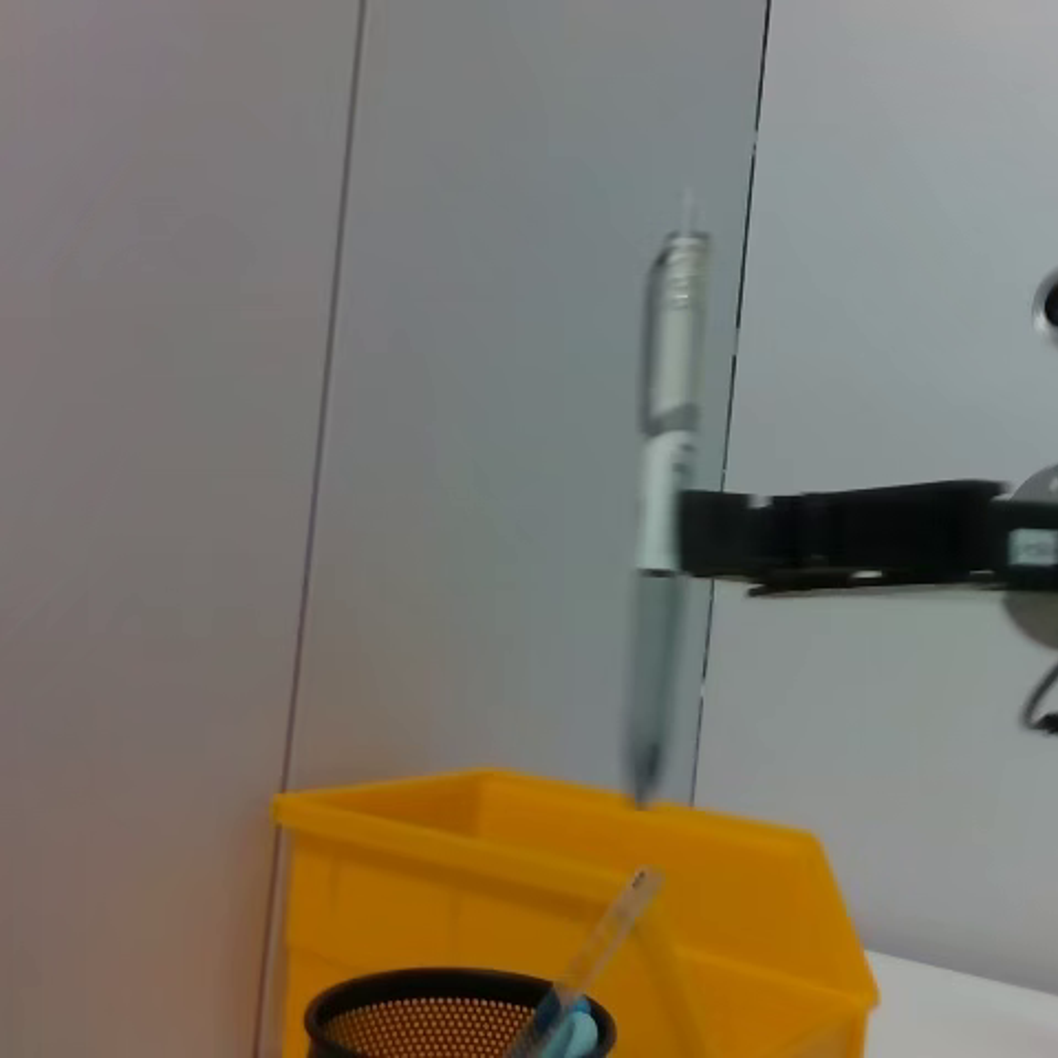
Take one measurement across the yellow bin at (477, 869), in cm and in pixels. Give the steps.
True size ≈ 23.2 cm
Opposite edges: (287, 914), (845, 914)
Size in the image = 845 - 287 = 558 px
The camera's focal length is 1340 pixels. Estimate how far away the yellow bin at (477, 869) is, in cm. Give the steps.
Depth = focal length * true size / size in the image = 1340 * 23.2 / 558 = 55.7 cm
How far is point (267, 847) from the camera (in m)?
0.58
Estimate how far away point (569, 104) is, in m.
0.74
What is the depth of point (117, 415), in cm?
49.8
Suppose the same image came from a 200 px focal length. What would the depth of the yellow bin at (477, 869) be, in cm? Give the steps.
Depth = focal length * true size / size in the image = 200 * 23.2 / 558 = 8.3 cm
